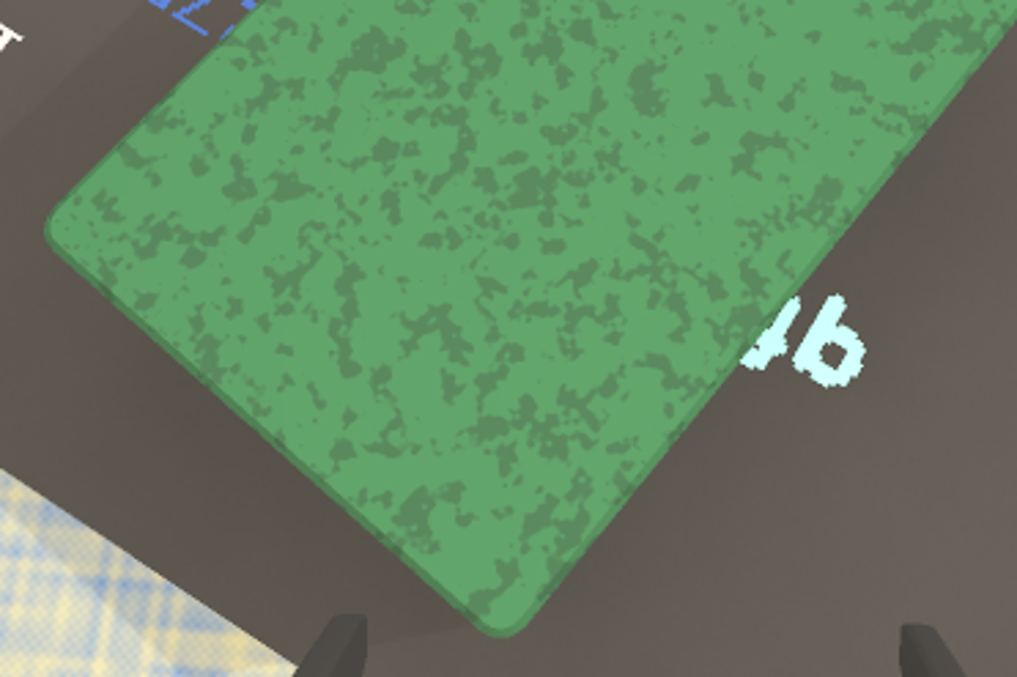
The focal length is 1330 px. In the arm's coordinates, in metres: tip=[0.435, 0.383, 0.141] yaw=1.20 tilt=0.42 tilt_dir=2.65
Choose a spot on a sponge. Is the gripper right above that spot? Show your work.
Sponge: pixel (557, 124)
Going straight down, the gripper lands at: (604, 593)
Offset right in the image ≈ -0.008 m
Offset up in the image ≈ 0.056 m
Image right, in the arm's axes = (cos(yaw), sin(yaw)) = (cos(1.20), sin(1.20)) = (0.362, 0.932)
Image up, in the arm's axes = (-sin(yaw), cos(yaw)) = (-0.932, 0.362)
Move = offset right · image right + offset up · image up = -0.008 · (0.362, 0.932) + 0.056 · (-0.932, 0.362) = (-0.055, 0.013) m
Goal = tip + move = (0.435, 0.383) + (-0.055, 0.013) = (0.380, 0.396) m
Distance to move = √((-0.055)² + 0.013²) = 0.057 m
Lined up (within 0.02 m)? 0.057 ≥ 0.02, so no
